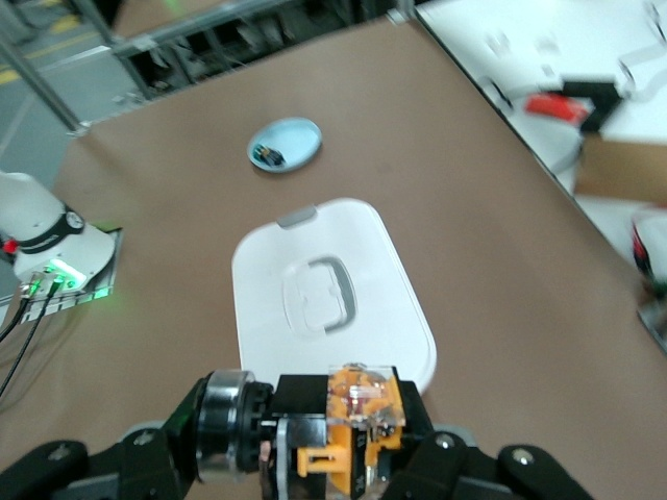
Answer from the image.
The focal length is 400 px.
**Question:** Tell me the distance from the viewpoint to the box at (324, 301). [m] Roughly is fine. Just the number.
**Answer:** 0.54

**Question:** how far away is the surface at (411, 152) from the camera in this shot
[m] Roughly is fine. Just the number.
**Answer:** 0.91

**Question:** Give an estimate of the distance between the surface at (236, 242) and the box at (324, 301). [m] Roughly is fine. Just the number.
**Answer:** 0.39

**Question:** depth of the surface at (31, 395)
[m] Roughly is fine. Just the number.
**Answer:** 0.76

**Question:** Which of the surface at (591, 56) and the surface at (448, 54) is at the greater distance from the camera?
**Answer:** surface at (448, 54)

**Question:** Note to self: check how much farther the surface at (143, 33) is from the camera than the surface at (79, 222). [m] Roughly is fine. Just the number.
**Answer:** 0.97

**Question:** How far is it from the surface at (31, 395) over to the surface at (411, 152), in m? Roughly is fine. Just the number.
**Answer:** 0.91

